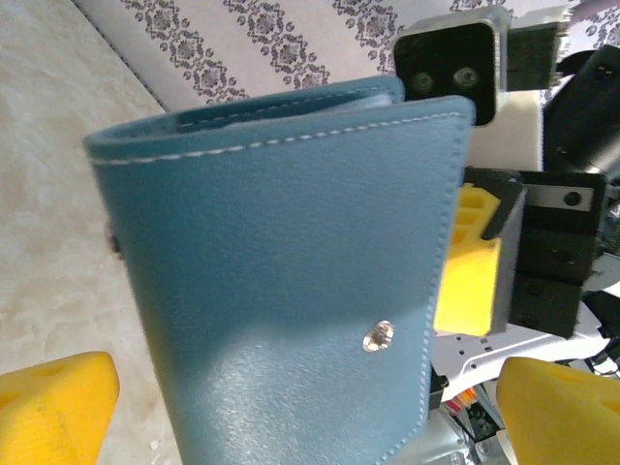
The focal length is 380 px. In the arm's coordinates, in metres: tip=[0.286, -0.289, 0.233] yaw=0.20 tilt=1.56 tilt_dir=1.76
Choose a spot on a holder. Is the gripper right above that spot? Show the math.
Holder: at (282, 252)
Where the gripper would land: below the image
Gap right in the image ≈ -0.036 m
Gap up in the image ≈ -0.017 m (measured parallel to the ground, though from here the point appears above the landing spot)
Image right, in the arm's axes = (cos(yaw), sin(yaw)) = (cos(0.20), sin(0.20)) = (0.980, 0.199)
Image up, in the arm's axes = (-sin(yaw), cos(yaw)) = (-0.199, 0.980)
Move = gap right * image right + gap up * image up = -0.036 * (0.980, 0.199) + (-0.017) * (-0.199, 0.980) = (-0.032, -0.024) m
New position = tip + move = (0.286, -0.289) + (-0.032, -0.024) = (0.254, -0.313) m
Length of the move = sqrt((-0.032)^2 + (-0.024)^2) = 0.040 m
Lined up (within 0.02 m)? 0.040 >= 0.02, so no
